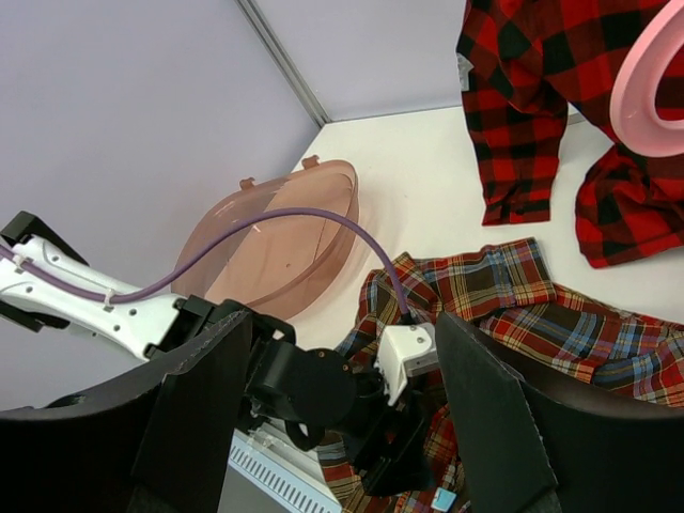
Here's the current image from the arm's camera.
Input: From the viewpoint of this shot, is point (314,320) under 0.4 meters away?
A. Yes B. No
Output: B
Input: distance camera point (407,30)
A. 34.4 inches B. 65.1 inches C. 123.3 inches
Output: A
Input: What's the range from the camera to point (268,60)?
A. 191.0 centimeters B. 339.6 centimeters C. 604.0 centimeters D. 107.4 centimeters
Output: D
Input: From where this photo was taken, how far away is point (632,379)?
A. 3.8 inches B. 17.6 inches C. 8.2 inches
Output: B
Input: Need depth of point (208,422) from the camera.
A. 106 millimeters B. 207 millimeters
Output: A
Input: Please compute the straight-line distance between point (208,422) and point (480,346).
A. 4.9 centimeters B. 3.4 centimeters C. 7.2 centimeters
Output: C
